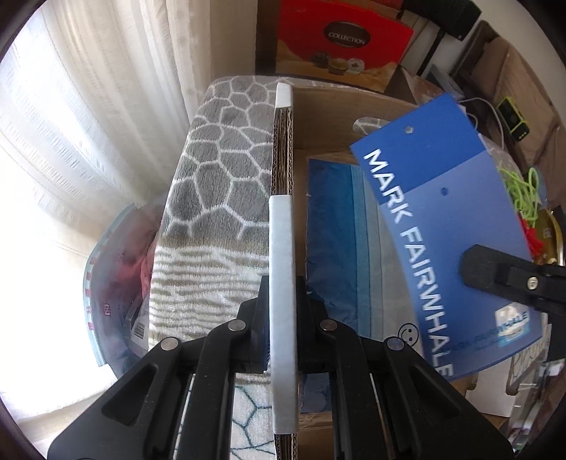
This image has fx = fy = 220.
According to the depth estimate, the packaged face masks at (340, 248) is 135 mm from the camera.
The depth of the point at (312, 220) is 140 mm.
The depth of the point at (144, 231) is 398 mm.
